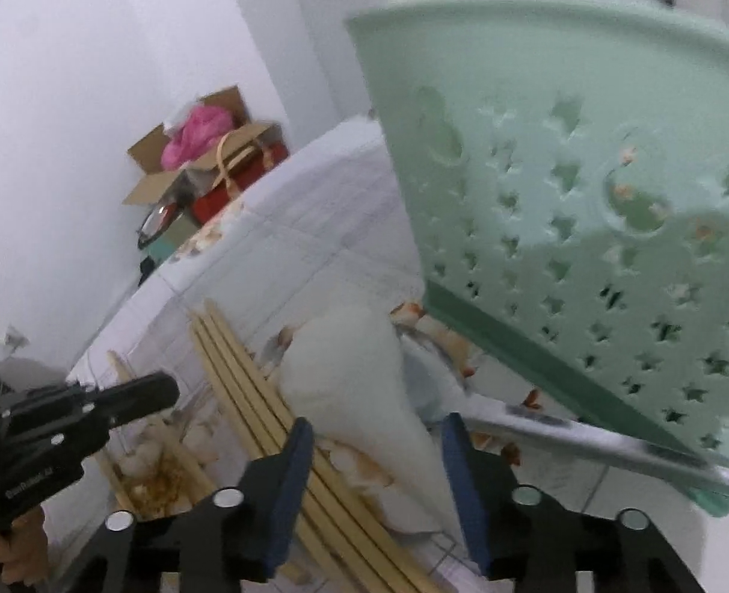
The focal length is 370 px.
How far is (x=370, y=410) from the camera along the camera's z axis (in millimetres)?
134

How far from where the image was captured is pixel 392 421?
0.13 meters

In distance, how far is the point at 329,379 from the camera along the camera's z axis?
14.6 cm

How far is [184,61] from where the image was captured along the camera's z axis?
0.99 m

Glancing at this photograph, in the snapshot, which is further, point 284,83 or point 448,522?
point 284,83

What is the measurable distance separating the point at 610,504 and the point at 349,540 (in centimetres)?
9.9

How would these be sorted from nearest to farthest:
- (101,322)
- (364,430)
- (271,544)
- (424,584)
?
(271,544), (424,584), (364,430), (101,322)

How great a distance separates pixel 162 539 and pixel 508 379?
13.6cm

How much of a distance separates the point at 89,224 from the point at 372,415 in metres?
1.45

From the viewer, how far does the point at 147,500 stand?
152 mm

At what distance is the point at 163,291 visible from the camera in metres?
0.27

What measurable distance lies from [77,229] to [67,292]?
0.811 ft

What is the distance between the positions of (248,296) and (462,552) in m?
0.19

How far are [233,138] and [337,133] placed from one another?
2.374ft

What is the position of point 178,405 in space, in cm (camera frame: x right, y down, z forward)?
(-10.9, 6.1, 19.0)

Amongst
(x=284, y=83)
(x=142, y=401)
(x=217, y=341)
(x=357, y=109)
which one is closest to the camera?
(x=142, y=401)

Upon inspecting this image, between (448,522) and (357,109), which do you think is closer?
(448,522)

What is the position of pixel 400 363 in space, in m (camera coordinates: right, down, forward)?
(0.014, 0.026, 0.143)

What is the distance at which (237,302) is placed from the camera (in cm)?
23.2

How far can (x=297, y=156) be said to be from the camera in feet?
1.20

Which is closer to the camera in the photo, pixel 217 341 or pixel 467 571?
pixel 467 571

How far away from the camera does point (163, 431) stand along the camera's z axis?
18.0 cm

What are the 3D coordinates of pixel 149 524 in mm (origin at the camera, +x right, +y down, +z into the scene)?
(-51, 51, 63)
